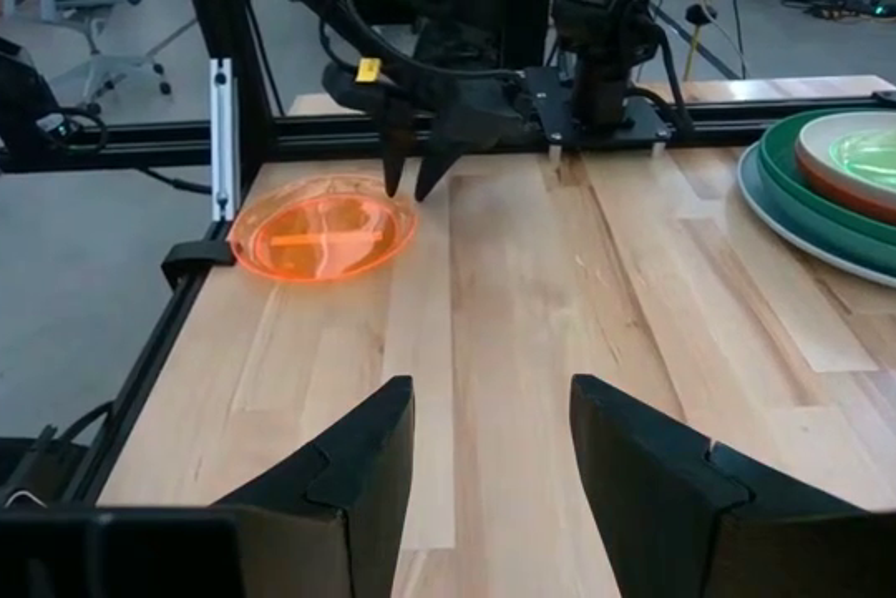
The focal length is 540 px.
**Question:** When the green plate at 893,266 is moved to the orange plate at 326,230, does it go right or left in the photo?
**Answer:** Left.

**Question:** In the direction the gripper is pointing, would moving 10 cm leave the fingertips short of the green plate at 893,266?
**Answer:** Yes.

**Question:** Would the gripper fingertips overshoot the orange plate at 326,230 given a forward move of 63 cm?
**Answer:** Yes.

